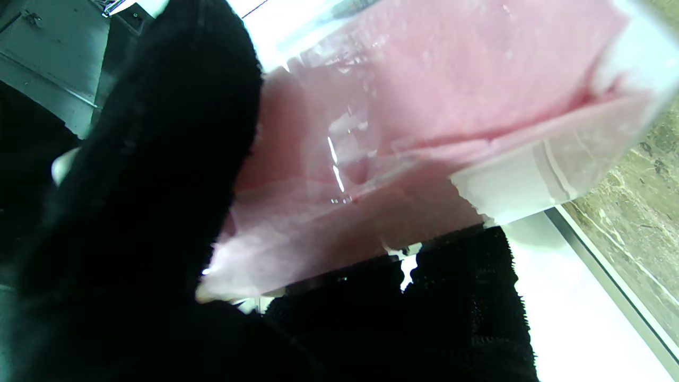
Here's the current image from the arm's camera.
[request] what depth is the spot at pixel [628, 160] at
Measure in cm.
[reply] Approximately 24.9cm.
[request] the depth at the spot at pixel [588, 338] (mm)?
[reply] Depth: 414mm.
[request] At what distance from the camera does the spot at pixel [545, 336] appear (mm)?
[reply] Depth: 435mm.
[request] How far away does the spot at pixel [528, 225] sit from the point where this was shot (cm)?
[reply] The spot at pixel [528, 225] sits about 51.6cm away.
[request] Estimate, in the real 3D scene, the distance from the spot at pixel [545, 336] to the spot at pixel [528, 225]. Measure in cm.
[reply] ~18.2cm
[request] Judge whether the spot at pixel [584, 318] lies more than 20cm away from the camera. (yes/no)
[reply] Yes.
